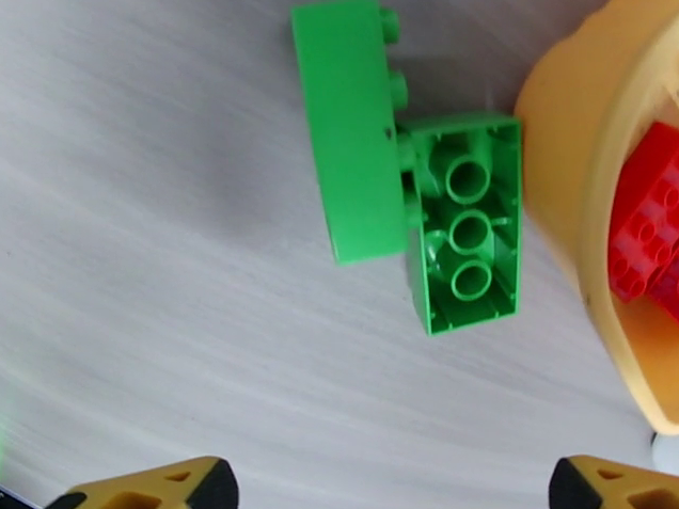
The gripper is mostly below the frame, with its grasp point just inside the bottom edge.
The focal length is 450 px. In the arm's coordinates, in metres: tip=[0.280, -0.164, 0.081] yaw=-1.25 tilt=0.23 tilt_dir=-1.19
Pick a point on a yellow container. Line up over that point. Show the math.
Yellow container: pixel (580, 120)
Going straight down, the gripper lands at: (334, 316)
Gap right in the image ≈ 0.049 m
Gap up in the image ≈ 0.074 m
Image right, in the arm's axes = (cos(yaw), sin(yaw)) = (cos(-1.25), sin(-1.25)) = (0.315, -0.949)
Image up, in the arm's axes = (-sin(yaw), cos(yaw)) = (0.949, 0.315)
Move = gap right × image right + gap up × image up = 0.049 × (0.315, -0.949) + 0.074 × (0.949, 0.315) = (0.086, -0.023) m
Goal = tip + move = (0.280, -0.164) + (0.086, -0.023) = (0.366, -0.187) m
Distance to move = √(0.086² + (-0.023)²) = 0.089 m
Already lined up (within 0.02 m)? 0.089 ≥ 0.02, so no
